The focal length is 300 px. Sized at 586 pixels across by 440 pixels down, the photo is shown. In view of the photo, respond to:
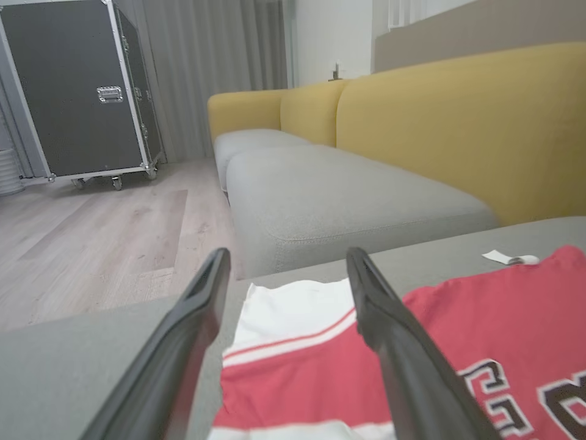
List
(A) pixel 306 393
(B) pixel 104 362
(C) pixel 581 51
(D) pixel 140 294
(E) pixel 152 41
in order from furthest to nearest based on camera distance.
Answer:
(E) pixel 152 41
(D) pixel 140 294
(C) pixel 581 51
(B) pixel 104 362
(A) pixel 306 393

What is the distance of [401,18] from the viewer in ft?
5.514

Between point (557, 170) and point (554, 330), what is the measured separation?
54.9cm

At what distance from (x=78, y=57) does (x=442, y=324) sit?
2608 mm

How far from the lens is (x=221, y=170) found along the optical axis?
5.771 ft

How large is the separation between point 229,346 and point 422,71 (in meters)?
1.073

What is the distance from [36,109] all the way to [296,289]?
2575 millimetres

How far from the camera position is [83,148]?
84.78 inches

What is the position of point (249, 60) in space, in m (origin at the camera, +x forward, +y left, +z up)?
(3.333, 0.477, 1.756)

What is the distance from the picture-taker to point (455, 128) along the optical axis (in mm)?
840

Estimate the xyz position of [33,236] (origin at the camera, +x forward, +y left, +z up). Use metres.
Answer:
(1.524, 1.394, -0.085)

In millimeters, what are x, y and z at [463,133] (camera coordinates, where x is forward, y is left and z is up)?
(817, -457, 233)

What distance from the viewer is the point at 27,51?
186.4 centimetres

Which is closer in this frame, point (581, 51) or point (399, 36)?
point (581, 51)

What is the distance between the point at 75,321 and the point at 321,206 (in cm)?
48.0

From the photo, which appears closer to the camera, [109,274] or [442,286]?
[442,286]

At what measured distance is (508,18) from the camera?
96.8 centimetres

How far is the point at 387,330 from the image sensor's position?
73 mm

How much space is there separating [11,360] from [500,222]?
0.923 metres

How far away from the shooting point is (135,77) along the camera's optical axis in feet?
7.719

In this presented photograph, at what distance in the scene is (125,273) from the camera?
3.682ft

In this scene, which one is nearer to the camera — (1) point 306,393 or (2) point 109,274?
(1) point 306,393

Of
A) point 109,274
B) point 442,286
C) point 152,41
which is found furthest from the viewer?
point 152,41
